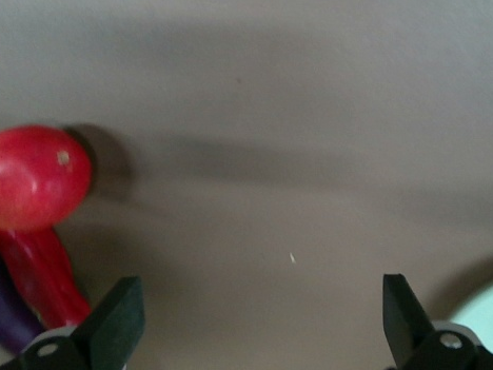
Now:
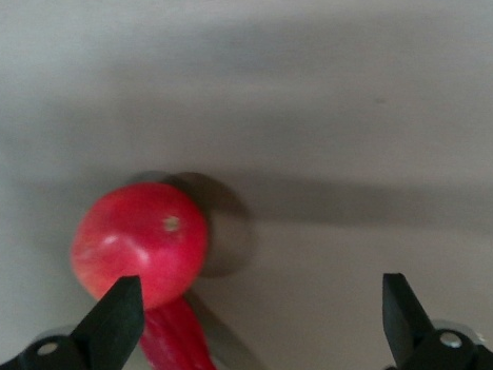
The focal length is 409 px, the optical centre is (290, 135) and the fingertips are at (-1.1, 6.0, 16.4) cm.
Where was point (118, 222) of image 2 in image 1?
[14, 154]
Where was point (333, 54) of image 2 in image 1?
[207, 46]
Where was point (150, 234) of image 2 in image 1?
[42, 165]
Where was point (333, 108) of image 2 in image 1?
[204, 85]
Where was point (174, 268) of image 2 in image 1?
[60, 195]
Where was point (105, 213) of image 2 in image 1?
[2, 145]
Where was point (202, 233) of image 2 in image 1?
[87, 172]
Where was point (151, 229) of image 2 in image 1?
[43, 161]
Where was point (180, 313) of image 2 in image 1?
[49, 242]
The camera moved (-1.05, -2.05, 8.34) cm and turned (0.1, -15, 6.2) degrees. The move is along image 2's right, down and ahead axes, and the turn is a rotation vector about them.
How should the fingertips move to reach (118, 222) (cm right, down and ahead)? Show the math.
In image 1: (14, 154)
Lens distortion: small
Corrected for the turn = (14, 154) rotated by (-0.1, 15, -6.2) degrees = (152, 173)
Parallax in y = 173 - 222 = -49 px
Pixels from centre = 173 - 135 = 38 px
Depth = (focal length * move down - pixels from centre * move ahead) / parallax = (409 * (-2.05) - 38 * 8.34) / (-49) = (-838.45 - 316.92) / (-49) = -1155.37 / (-49) = 23.6 cm
Right of the camera = (x - centre x) * depth / focal length = (118 - 290) * 23.6 / 409 = -9.9 cm
Down from the camera = (y - centre y) * depth / focal length = (222 - 135) * 23.6 / 409 = 5.0 cm
From the fingertips = (right, down, depth) - fingertips = (-9.9, 5.0, 23.6) - (-1.1, 6.0, 16.4) = (-8.8, -1.0, 7.2) cm
Is that point where the fingertips would close? no
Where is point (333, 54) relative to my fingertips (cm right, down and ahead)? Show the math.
In image 1: (207, 46)
Lens distortion: small
Corrected for the turn = (207, 46) rotated by (-0.1, 15, -6.2) degrees = (306, 52)
Parallax in x = 306 - 333 = -27 px
Pixels from centre = 306 - 290 = 16 px
Depth = (focal length * move right - pixels from centre * move ahead) / parallax = (409 * (-1.05) - 16 * 8.34) / (-27) = (-429.45 - 133.44) / (-27) = -562.89 / (-27) = 20.8 cm
Right of the camera = (x - centre x) * depth / focal length = (333 - 290) * 20.8 / 409 = 2.2 cm
Down from the camera = (y - centre y) * depth / focal length = (54 - 135) * 20.8 / 409 = -4.1 cm
From the fingertips = (right, down, depth) - fingertips = (2.2, -4.1, 20.8) - (-1.1, 6.0, 16.4) = (3.3, -10.1, 4.4) cm
Is that point where the fingertips would close? no
